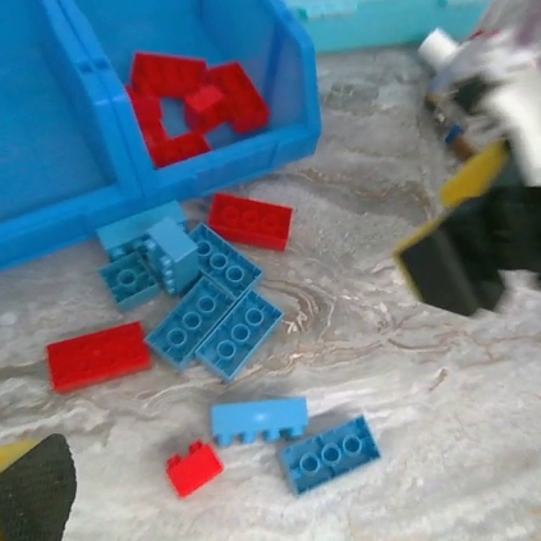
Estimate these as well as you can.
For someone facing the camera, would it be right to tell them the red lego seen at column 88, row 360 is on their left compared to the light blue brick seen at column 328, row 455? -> no
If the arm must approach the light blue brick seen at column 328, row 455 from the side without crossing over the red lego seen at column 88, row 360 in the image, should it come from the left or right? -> right
